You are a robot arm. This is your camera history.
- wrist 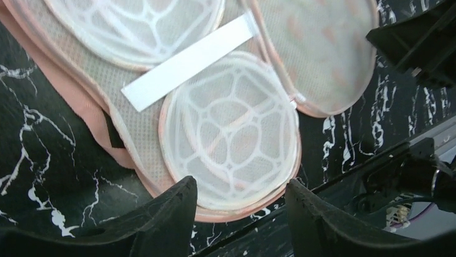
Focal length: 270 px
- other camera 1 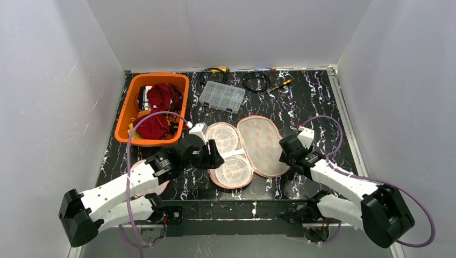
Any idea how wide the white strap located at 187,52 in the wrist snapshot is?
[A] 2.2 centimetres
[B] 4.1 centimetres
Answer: [A] 2.2 centimetres
